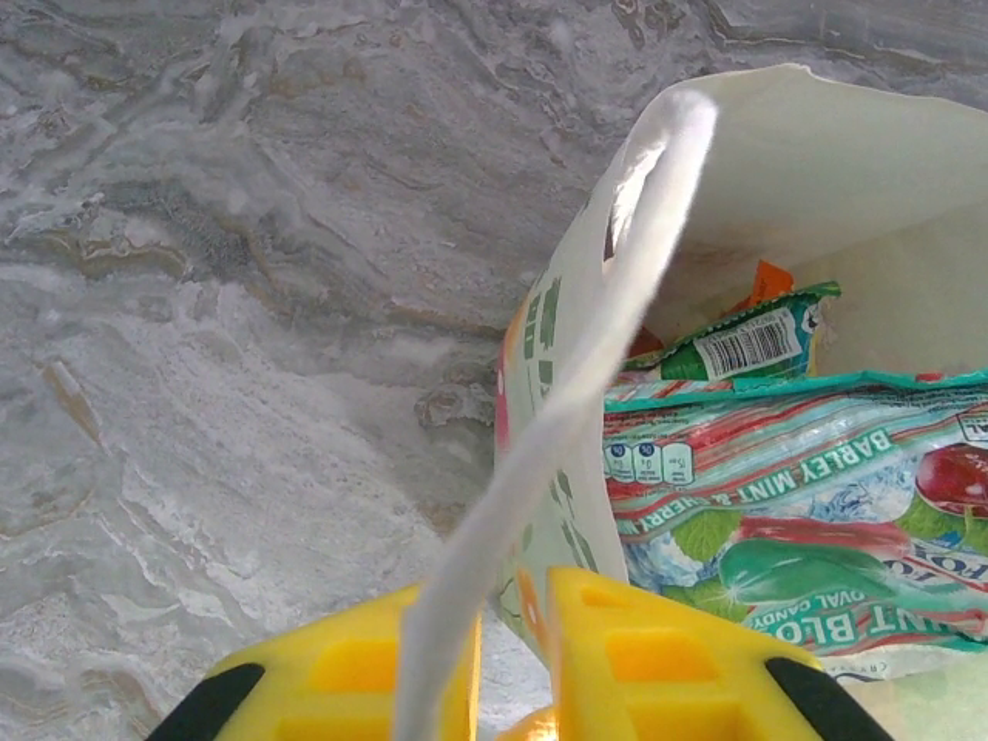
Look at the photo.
Question: Compared with the green packet located at (744, 348), does the mint packet located at (772, 517) have more room between it and the photo's bottom edge?
Answer: No.

Question: Reading the image line by line, starting at the top like a page of text, which of the green packet located at (744, 348) or the mint packet located at (772, 517) comes later?
Answer: The mint packet.

